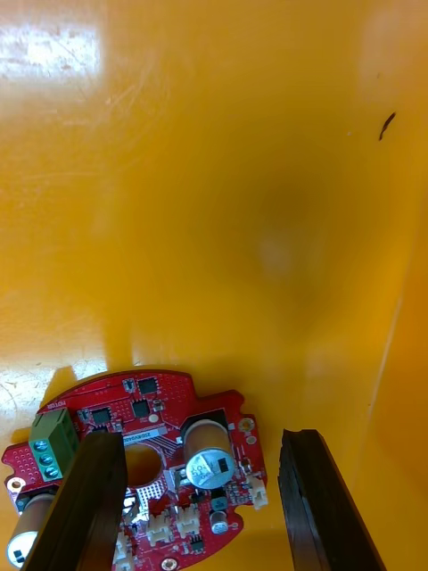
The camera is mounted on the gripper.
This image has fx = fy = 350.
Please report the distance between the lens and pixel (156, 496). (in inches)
5.0 in from the camera.
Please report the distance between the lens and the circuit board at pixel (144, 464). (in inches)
5.1 in from the camera.
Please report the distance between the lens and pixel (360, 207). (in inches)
4.3 in from the camera.
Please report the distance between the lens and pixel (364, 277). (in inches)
4.7 in from the camera.
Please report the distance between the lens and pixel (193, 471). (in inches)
4.3 in from the camera.
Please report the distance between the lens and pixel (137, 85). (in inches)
3.4 in from the camera.
